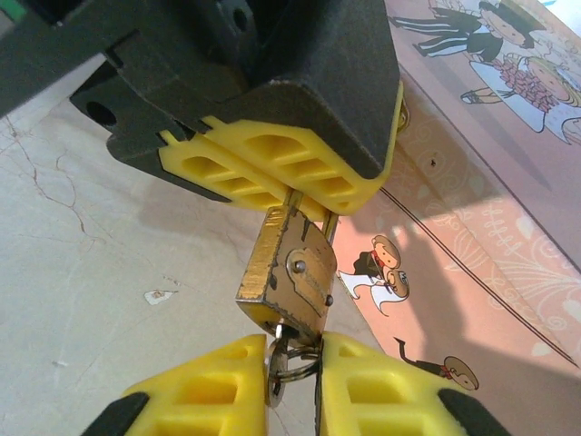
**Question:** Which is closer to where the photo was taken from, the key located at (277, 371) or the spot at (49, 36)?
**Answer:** the spot at (49, 36)

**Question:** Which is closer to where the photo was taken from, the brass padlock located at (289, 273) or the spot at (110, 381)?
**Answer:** the brass padlock located at (289, 273)

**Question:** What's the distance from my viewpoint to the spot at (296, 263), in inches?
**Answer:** 3 inches

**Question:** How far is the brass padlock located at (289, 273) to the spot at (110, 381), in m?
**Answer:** 0.08 meters

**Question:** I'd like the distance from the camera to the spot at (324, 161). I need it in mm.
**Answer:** 71 millimeters

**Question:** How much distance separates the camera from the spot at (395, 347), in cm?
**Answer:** 15 centimeters

